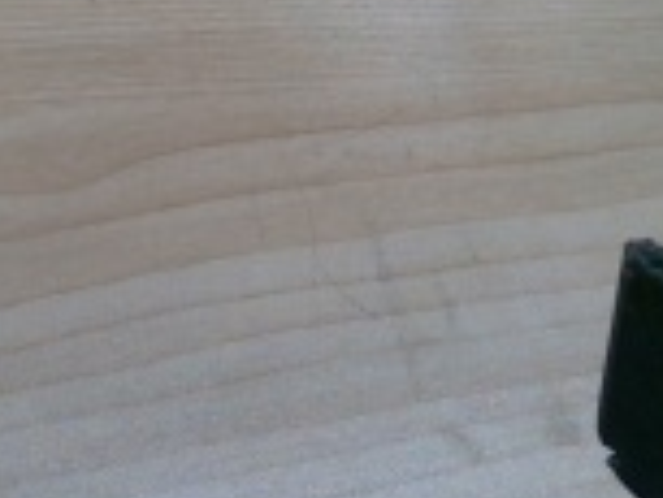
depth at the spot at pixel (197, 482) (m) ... 0.14
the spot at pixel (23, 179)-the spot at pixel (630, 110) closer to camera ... spot at pixel (23, 179)
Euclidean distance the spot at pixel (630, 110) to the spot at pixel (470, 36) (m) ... 0.03
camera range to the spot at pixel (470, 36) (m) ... 0.20
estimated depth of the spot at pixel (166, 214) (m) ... 0.16
